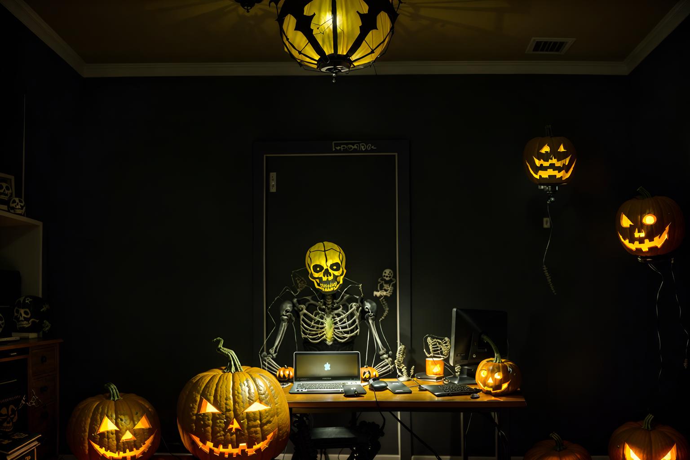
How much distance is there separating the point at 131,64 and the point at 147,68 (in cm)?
11

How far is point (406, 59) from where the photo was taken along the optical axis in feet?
12.3

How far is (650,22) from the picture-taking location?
326cm

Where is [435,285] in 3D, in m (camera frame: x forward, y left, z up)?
(3.72, -0.66, -0.40)

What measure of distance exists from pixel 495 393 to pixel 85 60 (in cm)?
362

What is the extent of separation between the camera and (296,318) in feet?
11.9

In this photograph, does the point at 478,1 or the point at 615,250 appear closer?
the point at 478,1

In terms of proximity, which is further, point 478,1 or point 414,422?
point 414,422

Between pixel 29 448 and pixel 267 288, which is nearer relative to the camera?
pixel 29 448

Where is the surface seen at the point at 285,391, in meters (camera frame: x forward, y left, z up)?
(3.02, 0.35, -0.95)

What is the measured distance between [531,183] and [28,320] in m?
3.42

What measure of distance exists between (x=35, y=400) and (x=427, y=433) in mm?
2504

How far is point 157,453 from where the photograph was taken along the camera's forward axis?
11.9 ft

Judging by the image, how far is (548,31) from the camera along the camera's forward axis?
3373 mm

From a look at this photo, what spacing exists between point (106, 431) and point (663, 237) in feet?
11.2

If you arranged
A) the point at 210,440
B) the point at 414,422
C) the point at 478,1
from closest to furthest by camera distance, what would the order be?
the point at 210,440 → the point at 478,1 → the point at 414,422

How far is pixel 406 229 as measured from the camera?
3.72 meters

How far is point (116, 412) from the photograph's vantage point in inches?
115

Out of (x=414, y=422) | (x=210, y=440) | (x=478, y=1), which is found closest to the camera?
(x=210, y=440)

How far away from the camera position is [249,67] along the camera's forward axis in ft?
12.6

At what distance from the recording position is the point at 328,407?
2.80 meters

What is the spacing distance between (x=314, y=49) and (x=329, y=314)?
1.94m

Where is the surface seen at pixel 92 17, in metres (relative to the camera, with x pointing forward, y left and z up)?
(3.18, 1.56, 1.32)
